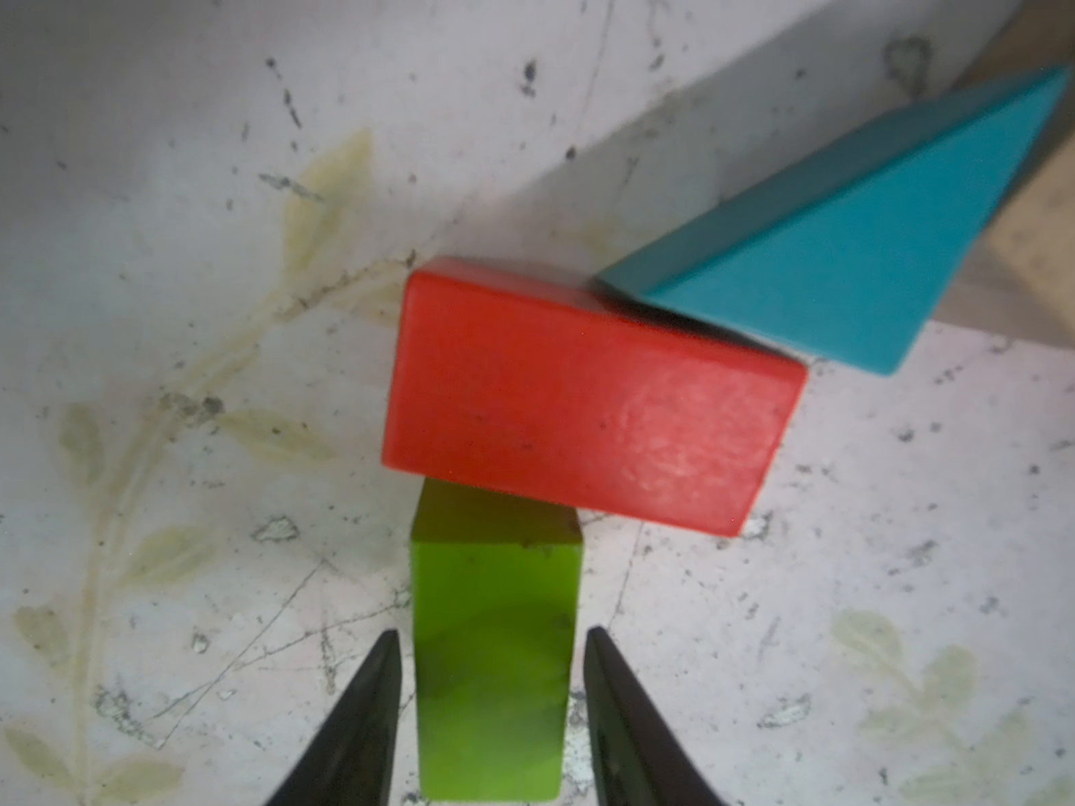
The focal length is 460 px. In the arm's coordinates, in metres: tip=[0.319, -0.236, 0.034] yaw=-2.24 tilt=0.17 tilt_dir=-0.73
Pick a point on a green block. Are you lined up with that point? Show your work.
Green block: at (496, 545)
Going straight down, the gripper lands at: (495, 657)
Gap right in the picture: about 0.000 m
Gap up in the picture: about 0.032 m
Picture right, in the arm's axes = (cos(yaw), sin(yaw)) = (cos(-2.24), sin(-2.24)) = (-0.620, -0.784)
Picture up, in the arm's axes = (-sin(yaw), cos(yaw)) = (0.784, -0.620)
Move = gap right * picture right + gap up * picture up = 0.000 * (-0.620, -0.784) + 0.032 * (0.784, -0.620) = (0.025, -0.020) m
Target = tip + move = (0.319, -0.236) + (0.025, -0.020) = (0.344, -0.256) m
Distance to move = sqrt(0.025^2 + (-0.020)^2) = 0.032 m
Lined up (within 0.02 m)? 0.032 >= 0.02, so no
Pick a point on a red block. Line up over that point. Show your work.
Red block: at (554, 400)
Going straight down, the gripper lands at: (495, 657)
Gap right in the picture: about 0.009 m
Gap up in the picture: about 0.057 m
Picture right, in the arm's axes = (cos(yaw), sin(yaw)) = (cos(-2.24), sin(-2.24)) = (-0.620, -0.784)
Picture up, in the arm's axes = (-sin(yaw), cos(yaw)) = (0.784, -0.620)
Move = gap right * picture right + gap up * picture up = 0.009 * (-0.620, -0.784) + 0.057 * (0.784, -0.620) = (0.039, -0.042) m
Target = tip + move = (0.319, -0.236) + (0.039, -0.042) = (0.358, -0.278) m
Distance to move = sqrt(0.039^2 + (-0.042)^2) = 0.057 m
Already lined up (within 0.02 m)? 0.057 >= 0.02, so no
